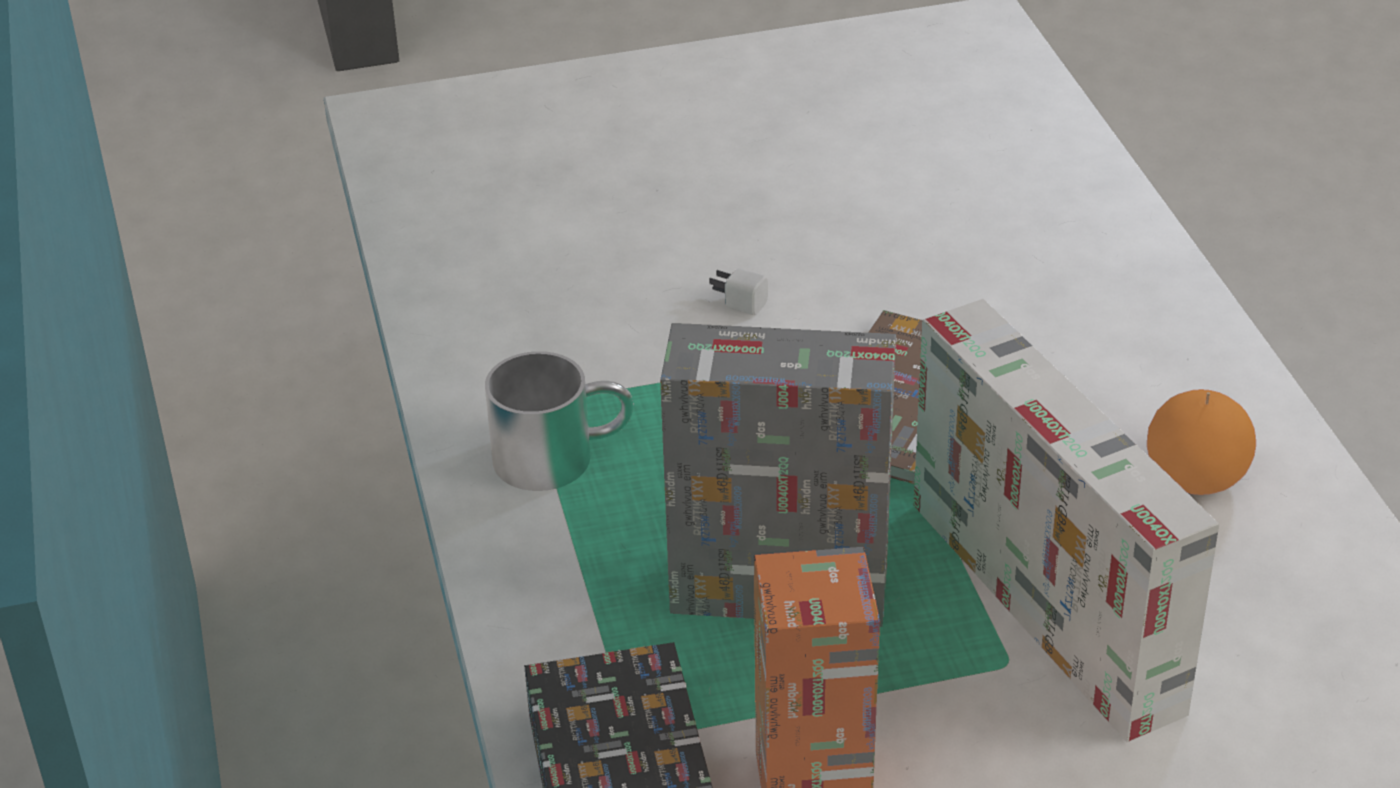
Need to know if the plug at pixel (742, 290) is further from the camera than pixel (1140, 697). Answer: Yes.
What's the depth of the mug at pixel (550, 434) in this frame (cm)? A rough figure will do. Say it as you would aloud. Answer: One hundred seventy-eight centimetres.
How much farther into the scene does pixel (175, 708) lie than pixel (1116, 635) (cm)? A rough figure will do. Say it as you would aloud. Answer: Thirty-two centimetres.
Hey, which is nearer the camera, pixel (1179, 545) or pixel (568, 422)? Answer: Pixel (1179, 545).
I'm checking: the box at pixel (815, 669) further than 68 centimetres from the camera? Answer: Yes.
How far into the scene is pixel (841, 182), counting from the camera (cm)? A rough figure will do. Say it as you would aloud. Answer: Two hundred thirteen centimetres.
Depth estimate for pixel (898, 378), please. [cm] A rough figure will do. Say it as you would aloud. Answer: One hundred eighty-nine centimetres.
